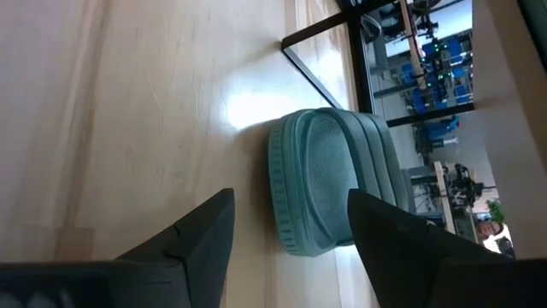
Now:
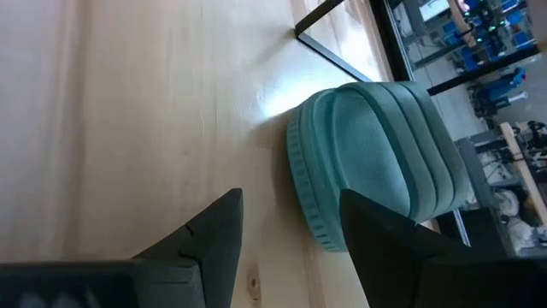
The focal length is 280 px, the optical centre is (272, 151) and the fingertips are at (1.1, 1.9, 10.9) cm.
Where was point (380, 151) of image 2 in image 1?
[341, 170]
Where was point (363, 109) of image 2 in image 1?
[332, 131]
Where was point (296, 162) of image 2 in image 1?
[274, 171]
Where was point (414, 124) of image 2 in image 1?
[375, 152]
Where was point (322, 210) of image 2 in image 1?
[293, 216]
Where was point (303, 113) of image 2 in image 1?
[287, 126]
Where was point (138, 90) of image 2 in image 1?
[145, 80]
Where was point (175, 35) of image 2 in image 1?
[184, 33]
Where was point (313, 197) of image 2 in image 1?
[286, 204]
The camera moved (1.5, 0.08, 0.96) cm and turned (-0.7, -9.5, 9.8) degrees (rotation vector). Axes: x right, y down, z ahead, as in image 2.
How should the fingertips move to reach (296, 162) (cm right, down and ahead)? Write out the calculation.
In image 1: (274, 171)
Lens distortion: small
Corrected for the turn = (274, 171) rotated by (0.7, 9.5, -9.8) degrees = (324, 163)
Shift in x = 324 - 296 = 28 px
Pixels from centre = 324 - 272 = 52 px
Depth = (focal length * move right - pixels from centre * move ahead) / shift = (280 * 1.5 - 52 * 0.96) / 28 = (420 - 49.92) / 28 = 370.08 / 28 = 13.2 cm
Right of the camera = (x - centre x) * depth / focal length = (296 - 272) * 13.2 / 280 = 1.1 cm
Down from the camera = (y - centre y) * depth / focal length = (162 - 151) * 13.2 / 280 = 0.5 cm
Offset = (right, down, depth) - fingertips = (1.1, 0.5, 13.2) - (1.1, 1.9, 10.9) = (0.0, -1.4, 2.3) cm
Would closing now pinch that exact spot? no
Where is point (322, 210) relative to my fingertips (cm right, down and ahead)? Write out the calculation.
In image 1: (293, 216)
Lens distortion: small
Corrected for the turn = (293, 216) rotated by (0.7, 9.5, -9.8) degrees = (351, 206)
Shift in x = 351 - 322 = 29 px
Pixels from centre = 351 - 272 = 79 px
Depth = (focal length * move right - pixels from centre * move ahead) / shift = (280 * 1.5 - 79 * 0.96) / 29 = (420 - 75.84) / 29 = 344.16 / 29 = 11.9 cm
Right of the camera = (x - centre x) * depth / focal length = (322 - 272) * 11.9 / 280 = 2.1 cm
Down from the camera = (y - centre y) * depth / focal length = (210 - 151) * 11.9 / 280 = 2.5 cm
Offset = (right, down, depth) - fingertips = (2.1, 2.5, 11.9) - (1.1, 1.9, 10.9) = (1.0, 0.6, 1.0) cm
Would closing now pinch that exact spot? maybe
